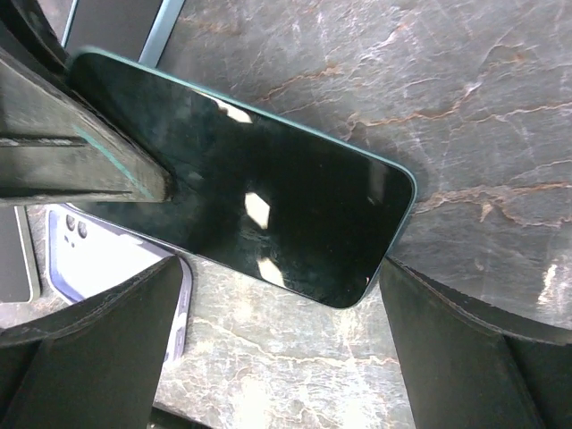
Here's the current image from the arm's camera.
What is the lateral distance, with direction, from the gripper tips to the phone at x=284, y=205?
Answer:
0.2 centimeters to the right
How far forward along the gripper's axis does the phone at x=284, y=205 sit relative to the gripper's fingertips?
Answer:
Approx. 1.7 centimeters
